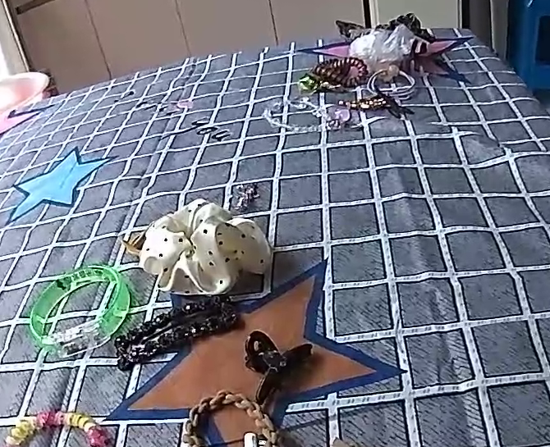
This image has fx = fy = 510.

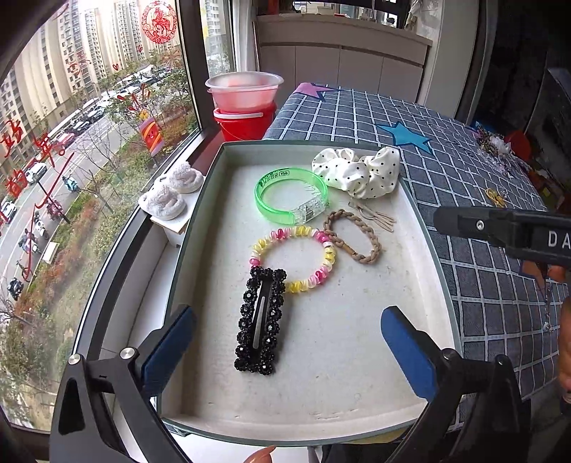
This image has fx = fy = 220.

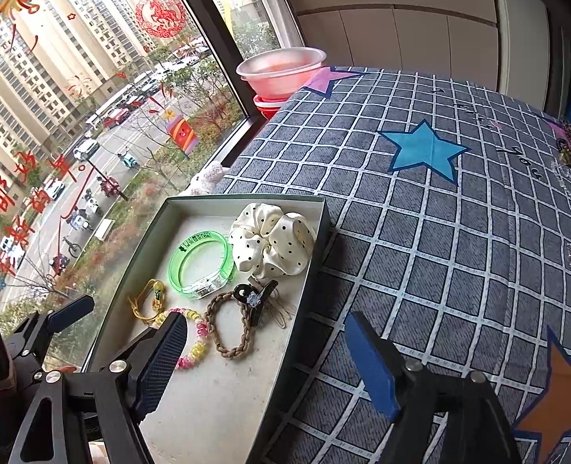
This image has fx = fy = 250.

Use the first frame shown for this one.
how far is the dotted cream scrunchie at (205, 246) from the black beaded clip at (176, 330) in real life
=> Around 5.4 centimetres, point to point.
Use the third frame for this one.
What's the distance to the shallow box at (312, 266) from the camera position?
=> Its depth is about 19.7 centimetres.
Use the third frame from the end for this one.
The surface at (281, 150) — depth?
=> Maybe 45.3 centimetres.
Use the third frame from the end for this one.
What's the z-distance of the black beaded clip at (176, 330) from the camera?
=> Close to 29.7 centimetres.
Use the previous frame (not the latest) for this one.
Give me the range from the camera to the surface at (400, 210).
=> It's about 21.7 centimetres away.
